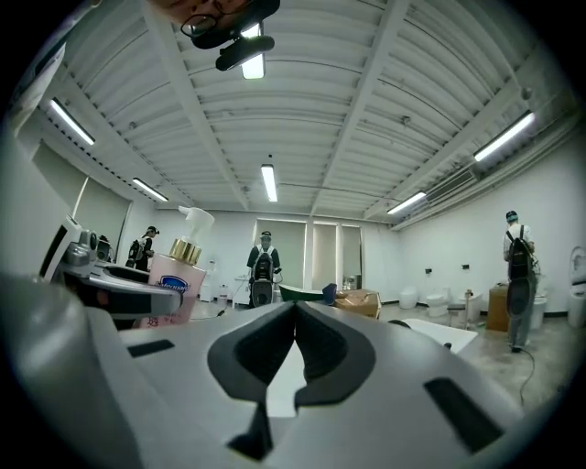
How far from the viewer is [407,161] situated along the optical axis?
1.92m

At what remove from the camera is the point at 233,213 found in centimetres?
404.2

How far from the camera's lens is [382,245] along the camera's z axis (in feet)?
14.07

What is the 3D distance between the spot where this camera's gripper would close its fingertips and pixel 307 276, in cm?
403.7

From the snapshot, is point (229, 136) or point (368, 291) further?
point (368, 291)

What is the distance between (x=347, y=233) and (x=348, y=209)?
82.7 cm

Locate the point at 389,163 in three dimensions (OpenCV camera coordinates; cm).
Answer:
(168.8, -126.9, 207.4)

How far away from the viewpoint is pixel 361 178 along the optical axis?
2604 millimetres

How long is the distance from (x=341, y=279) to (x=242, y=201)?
3.60 meters

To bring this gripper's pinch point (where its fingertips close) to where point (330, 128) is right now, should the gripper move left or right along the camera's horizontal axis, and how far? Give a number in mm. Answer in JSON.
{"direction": "right", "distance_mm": 476}

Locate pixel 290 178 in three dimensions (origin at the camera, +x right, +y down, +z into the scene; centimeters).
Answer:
(-10.8, -115.7, 276.9)

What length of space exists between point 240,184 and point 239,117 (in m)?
1.68

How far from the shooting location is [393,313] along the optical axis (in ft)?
9.24

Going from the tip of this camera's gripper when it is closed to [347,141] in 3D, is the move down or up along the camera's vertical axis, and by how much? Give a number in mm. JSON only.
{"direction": "up", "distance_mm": 1279}

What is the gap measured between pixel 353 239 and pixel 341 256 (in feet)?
2.43

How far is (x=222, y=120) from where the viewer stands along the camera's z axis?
1448mm

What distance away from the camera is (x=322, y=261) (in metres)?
4.16

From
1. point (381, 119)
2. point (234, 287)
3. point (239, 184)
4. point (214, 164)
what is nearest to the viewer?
point (381, 119)

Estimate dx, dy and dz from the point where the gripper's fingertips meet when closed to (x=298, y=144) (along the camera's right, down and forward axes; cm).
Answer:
(5.3, -143.1, 181.6)

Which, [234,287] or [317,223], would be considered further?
[317,223]

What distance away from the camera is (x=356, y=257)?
4282mm

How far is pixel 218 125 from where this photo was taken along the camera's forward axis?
1.51 meters

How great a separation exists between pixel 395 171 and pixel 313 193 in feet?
6.16

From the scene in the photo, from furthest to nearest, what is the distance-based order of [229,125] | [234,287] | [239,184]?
[234,287], [239,184], [229,125]

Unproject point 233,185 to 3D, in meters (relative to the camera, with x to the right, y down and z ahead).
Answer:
(-1.323, -1.033, 2.737)

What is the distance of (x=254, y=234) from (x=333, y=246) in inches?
97.20

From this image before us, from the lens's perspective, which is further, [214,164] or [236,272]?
[236,272]
